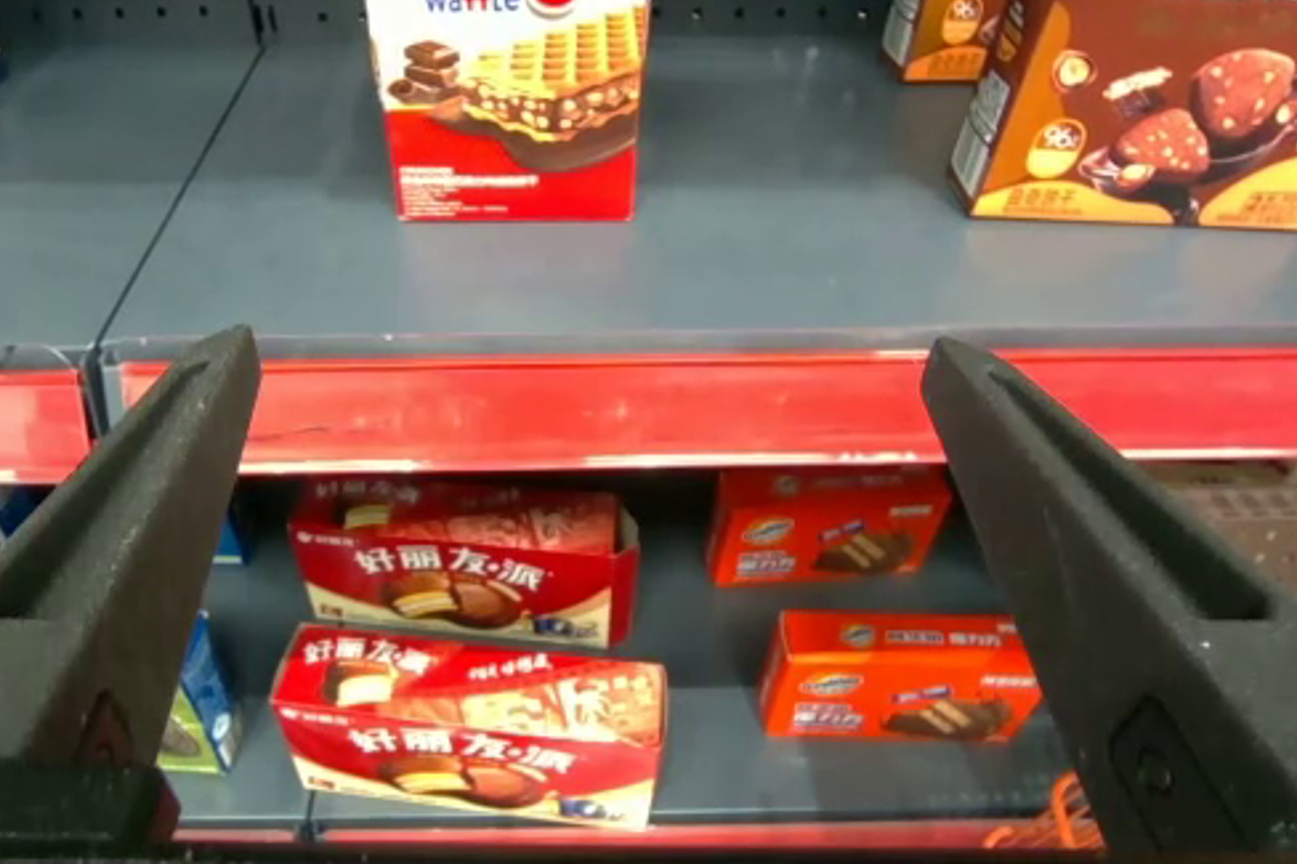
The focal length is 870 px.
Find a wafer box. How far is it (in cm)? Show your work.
Location: (498, 54)
Endpoints: (373, 63), (644, 63)
Size in pixels = 644 - 373 = 271 px
True size ≈ 11.0 cm
Distance from the camera = focal length × true size / size in pixels = 870 × 11.0 / 271 = 35.3 cm
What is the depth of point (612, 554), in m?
0.61
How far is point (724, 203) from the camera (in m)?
0.40
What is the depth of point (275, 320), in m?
0.34
